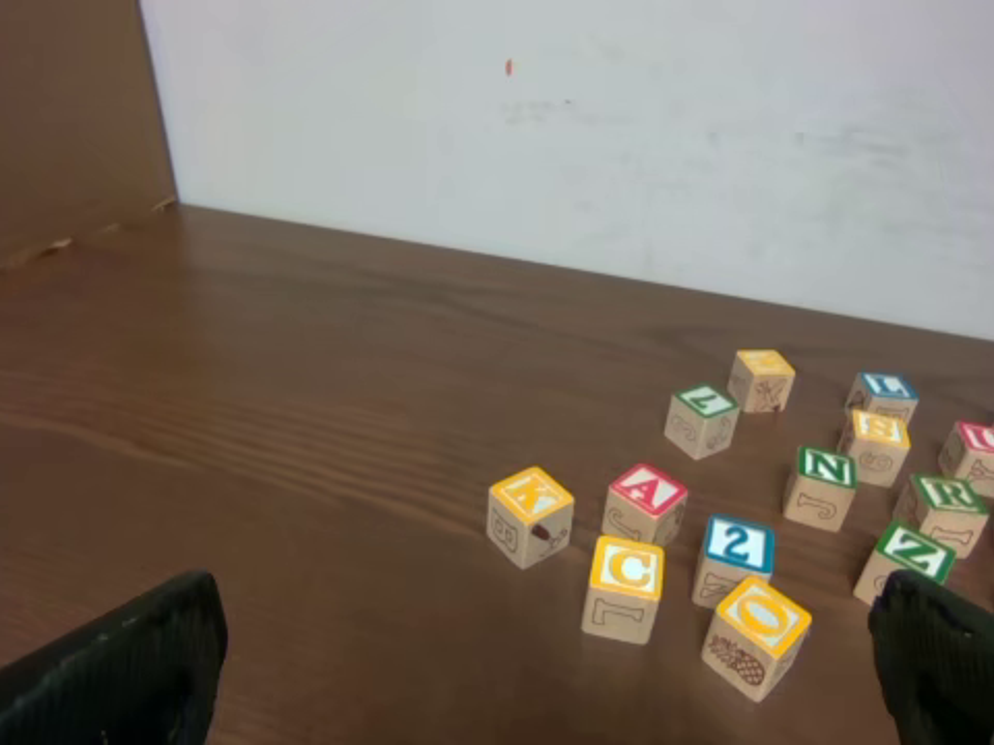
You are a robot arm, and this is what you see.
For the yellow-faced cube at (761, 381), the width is 1.6in.
